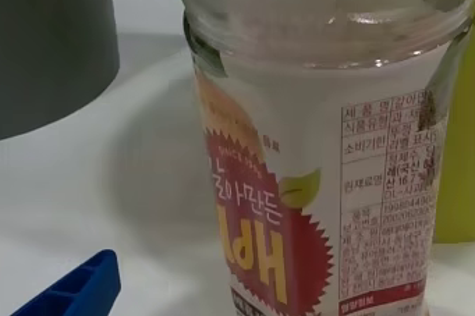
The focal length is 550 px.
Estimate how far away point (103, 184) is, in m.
0.289
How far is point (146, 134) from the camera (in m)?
0.326
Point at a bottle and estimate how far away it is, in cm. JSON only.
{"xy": [328, 0], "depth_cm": 10.0}
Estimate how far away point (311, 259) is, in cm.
13.1
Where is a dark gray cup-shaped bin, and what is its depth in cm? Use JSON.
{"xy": [52, 10], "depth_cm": 31.2}
